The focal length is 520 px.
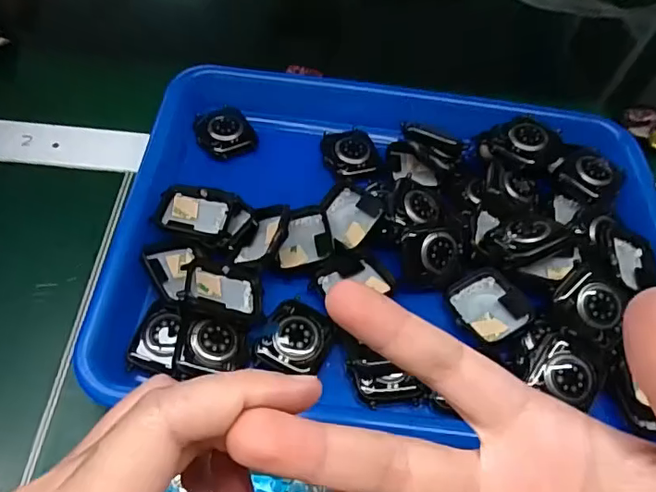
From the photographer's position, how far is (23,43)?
147.5 cm

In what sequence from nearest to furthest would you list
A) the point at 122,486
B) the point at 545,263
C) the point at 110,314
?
the point at 122,486 < the point at 110,314 < the point at 545,263

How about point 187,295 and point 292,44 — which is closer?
point 187,295

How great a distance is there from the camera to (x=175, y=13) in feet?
6.895

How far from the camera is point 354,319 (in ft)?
0.501

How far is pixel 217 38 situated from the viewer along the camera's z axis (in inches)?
89.82

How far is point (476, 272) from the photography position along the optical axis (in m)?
0.312

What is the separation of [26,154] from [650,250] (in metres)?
0.417

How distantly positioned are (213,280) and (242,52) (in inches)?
86.28

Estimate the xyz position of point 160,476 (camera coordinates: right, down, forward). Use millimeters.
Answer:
(-38, 52, 114)

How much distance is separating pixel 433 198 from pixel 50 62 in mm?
1675

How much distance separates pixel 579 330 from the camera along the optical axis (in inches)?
11.33

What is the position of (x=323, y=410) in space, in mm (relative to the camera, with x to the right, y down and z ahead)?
(-3, 83, 262)

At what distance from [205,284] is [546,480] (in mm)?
186

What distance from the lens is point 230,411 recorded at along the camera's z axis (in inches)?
4.82

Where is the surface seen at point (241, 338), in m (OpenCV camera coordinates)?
(-0.045, 0.048, 0.267)

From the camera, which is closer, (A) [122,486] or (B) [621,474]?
(A) [122,486]

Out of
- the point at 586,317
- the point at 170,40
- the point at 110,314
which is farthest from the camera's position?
the point at 170,40

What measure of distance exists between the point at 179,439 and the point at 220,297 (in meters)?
0.165

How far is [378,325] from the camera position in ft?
0.503

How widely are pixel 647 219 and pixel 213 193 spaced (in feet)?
0.899

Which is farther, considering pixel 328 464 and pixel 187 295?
pixel 187 295

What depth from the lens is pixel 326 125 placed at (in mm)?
395
